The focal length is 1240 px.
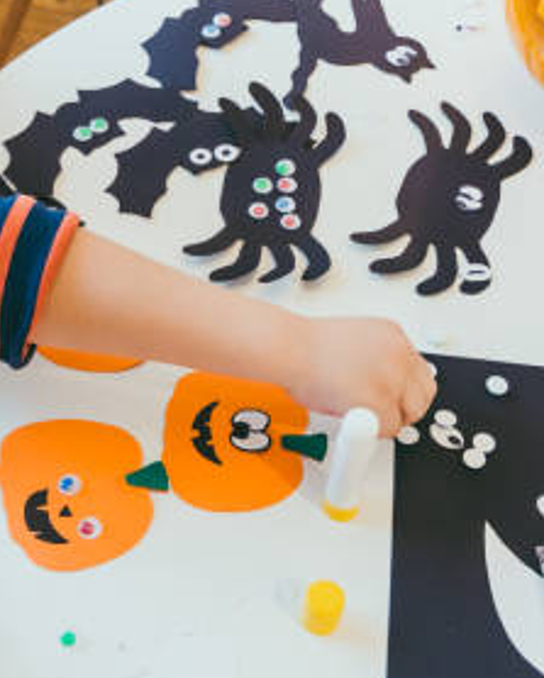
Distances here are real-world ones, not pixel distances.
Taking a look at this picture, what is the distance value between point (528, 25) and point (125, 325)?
0.42 meters

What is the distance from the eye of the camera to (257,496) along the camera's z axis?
2.34 ft

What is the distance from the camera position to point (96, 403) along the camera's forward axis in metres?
0.75

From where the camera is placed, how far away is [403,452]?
752 millimetres

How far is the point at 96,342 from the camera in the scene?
0.75 metres

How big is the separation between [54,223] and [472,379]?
277mm

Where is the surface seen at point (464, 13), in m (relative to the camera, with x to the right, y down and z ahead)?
(0.16, -0.27, 1.05)

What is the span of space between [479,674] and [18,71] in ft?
1.82

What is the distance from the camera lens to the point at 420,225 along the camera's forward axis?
34.5 inches

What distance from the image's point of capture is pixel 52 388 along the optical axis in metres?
0.75

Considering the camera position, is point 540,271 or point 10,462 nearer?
point 10,462

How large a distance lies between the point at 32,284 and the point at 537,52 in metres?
0.45

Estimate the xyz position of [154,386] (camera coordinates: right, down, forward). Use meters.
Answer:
(-0.07, 0.03, 0.76)

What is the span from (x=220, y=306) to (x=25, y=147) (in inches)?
8.8

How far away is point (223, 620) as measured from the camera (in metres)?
0.66

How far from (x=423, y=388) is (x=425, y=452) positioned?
38 millimetres

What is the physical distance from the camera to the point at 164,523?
69cm

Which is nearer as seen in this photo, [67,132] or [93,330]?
[93,330]

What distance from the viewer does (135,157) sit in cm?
89

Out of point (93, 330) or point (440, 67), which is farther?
point (440, 67)

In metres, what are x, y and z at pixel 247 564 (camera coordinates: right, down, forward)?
(-0.01, 0.12, 0.69)
